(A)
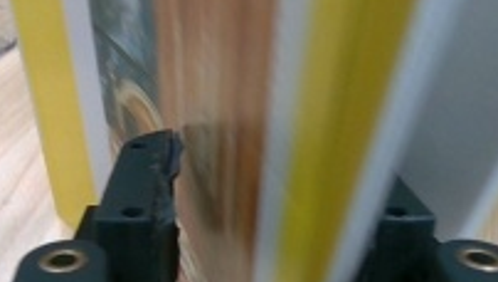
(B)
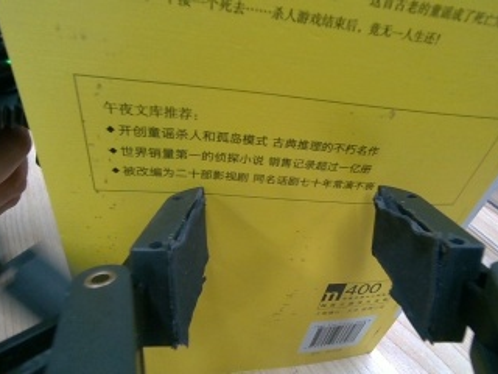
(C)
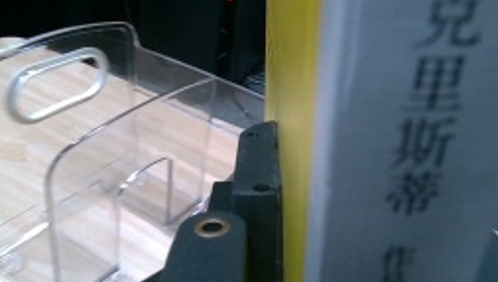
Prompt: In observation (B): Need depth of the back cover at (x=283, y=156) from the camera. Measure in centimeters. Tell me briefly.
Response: The camera sees the back cover at (x=283, y=156) at a depth of 10.4 cm.

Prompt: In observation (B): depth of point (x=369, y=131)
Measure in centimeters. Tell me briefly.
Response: From where the picture was taken, point (x=369, y=131) is about 10.1 cm away.

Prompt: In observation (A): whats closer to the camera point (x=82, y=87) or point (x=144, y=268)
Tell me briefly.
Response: Point (x=82, y=87) and point (x=144, y=268) differ in depth, and the closer of them is point (x=144, y=268).

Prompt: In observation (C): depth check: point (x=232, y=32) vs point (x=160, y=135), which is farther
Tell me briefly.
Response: Between point (x=232, y=32) and point (x=160, y=135), the more distant from the lens is point (x=232, y=32).

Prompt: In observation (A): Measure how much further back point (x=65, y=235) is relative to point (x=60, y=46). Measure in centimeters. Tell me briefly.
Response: The extra depth of point (x=65, y=235) over point (x=60, y=46) is 4.9 cm.

